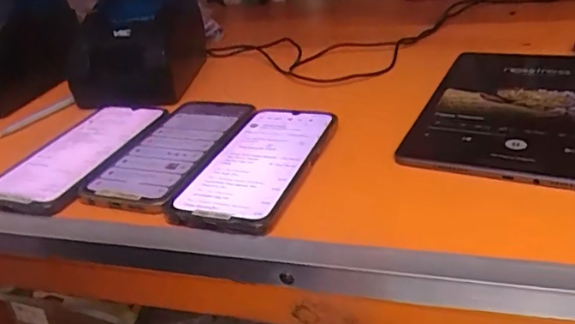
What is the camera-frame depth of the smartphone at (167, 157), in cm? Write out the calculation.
Edge pixels: (80, 198), (253, 106)
Actual size parallel to the image plane ≈ 16.5 cm
Size in pixels = √((253 − 80)² + (198 − 106)²) = 196 px
Focal length ≈ 530 px
Depth = focal length × actual size ÷ size in pixels = 530 × 16.5 ÷ 196 = 44.6 cm
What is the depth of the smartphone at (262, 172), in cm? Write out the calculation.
Edge pixels: (169, 222), (336, 116)
Actual size parallel to the image plane ≈ 15.3 cm
Size in pixels = √((336 − 169)² + (222 − 116)²) = 198 px
Depth = focal length × actual size ÷ size in pixels = 530 × 15.3 ÷ 198 = 41.0 cm
